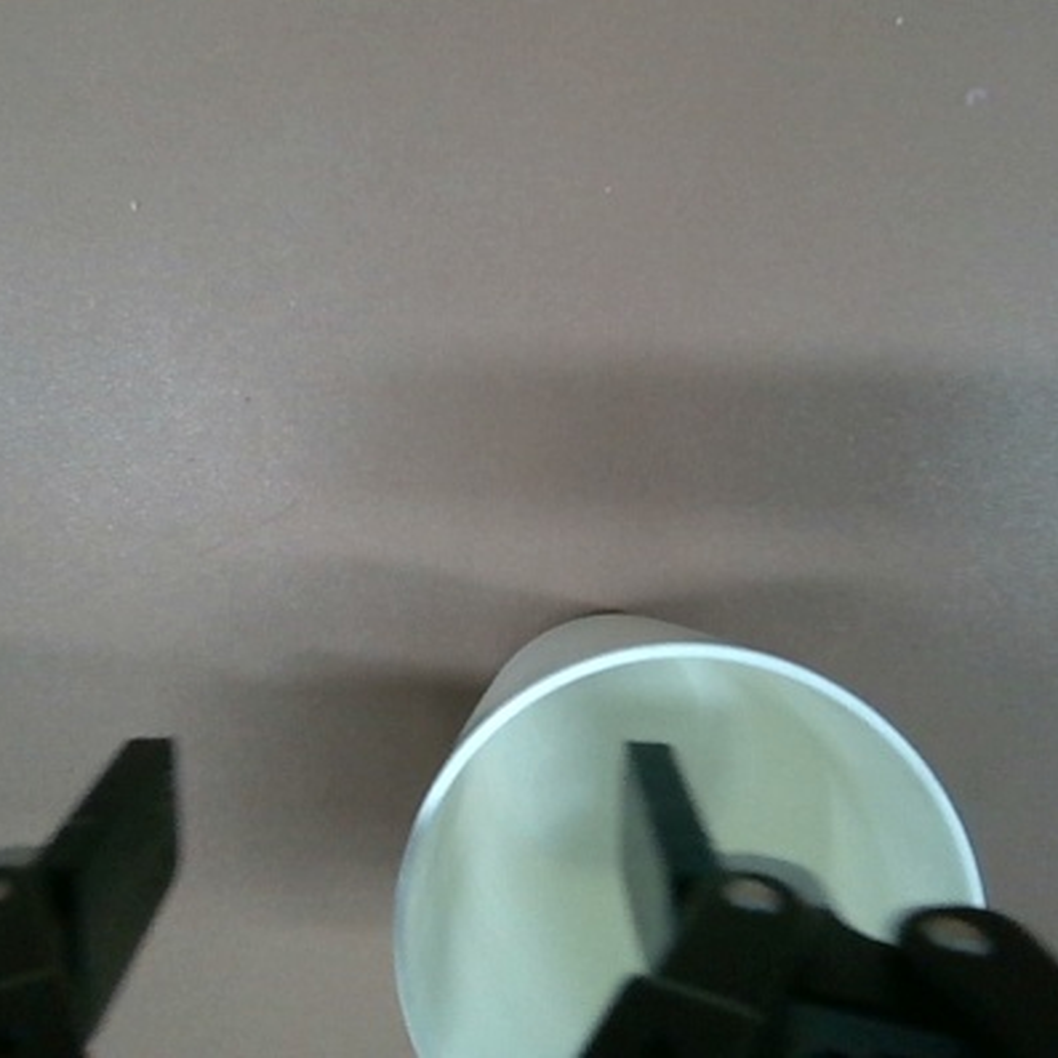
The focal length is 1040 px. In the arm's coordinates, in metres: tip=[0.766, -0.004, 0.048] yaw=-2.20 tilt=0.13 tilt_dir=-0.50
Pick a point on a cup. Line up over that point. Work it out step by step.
Cup: pixel (515, 939)
Where the gripper would land: (396, 820)
Offset right in the picture: about 0.018 m
Offset up in the picture: about -0.025 m
Picture right, in the arm's axes = (cos(yaw), sin(yaw)) = (cos(-2.20), sin(-2.20)) = (-0.589, -0.808)
Picture up, in the arm's axes = (-sin(yaw), cos(yaw)) = (0.808, -0.589)
Move = offset right * picture right + offset up * picture up = 0.018 * (-0.589, -0.808) + (-0.025) * (0.808, -0.589) = (-0.031, 0.000) m
New position = tip + move = (0.766, -0.004) + (-0.031, 0.000) = (0.735, -0.004) m
Length of the move = sqrt((-0.031)^2 + 0.000^2) = 0.031 m
Lined up before the move (within 0.02 m)? 0.031 >= 0.02, so no
